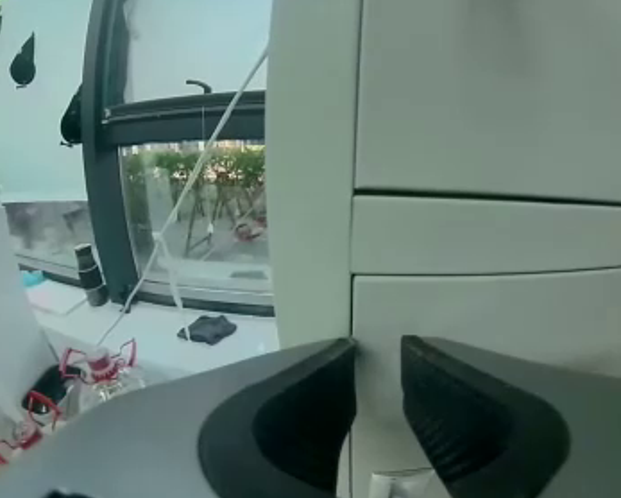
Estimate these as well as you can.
* **the spot at (394,307) depth (from camera) (metres):** 0.115
* **the spot at (398,240) depth (from camera) (metres):** 0.108
* **the spot at (179,158) depth (from camera) (metres):** 0.934
* **the spot at (442,208) depth (from camera) (metres):** 0.100
